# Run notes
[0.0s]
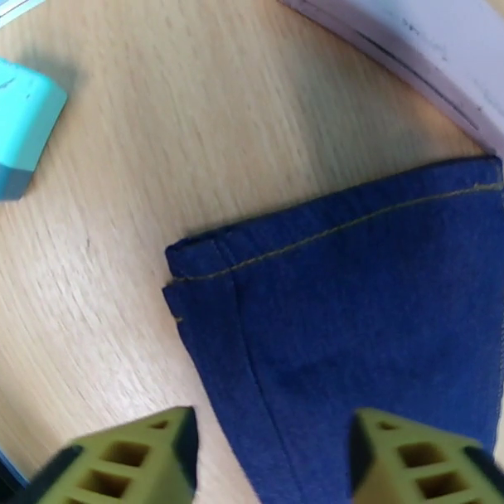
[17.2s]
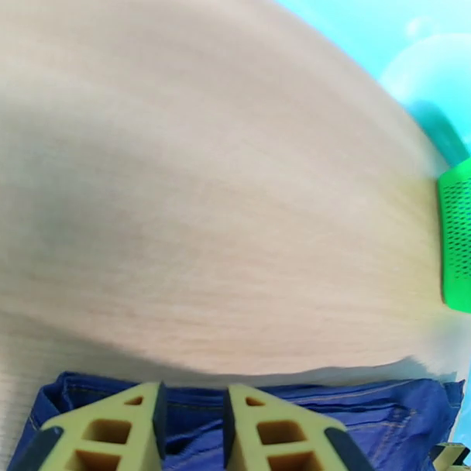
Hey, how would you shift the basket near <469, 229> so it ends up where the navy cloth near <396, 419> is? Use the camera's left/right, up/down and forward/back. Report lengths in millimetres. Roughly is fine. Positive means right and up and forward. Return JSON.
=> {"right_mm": -187, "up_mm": -165, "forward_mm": -104}
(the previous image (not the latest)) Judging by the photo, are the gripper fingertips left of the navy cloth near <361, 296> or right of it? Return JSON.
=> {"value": "left"}
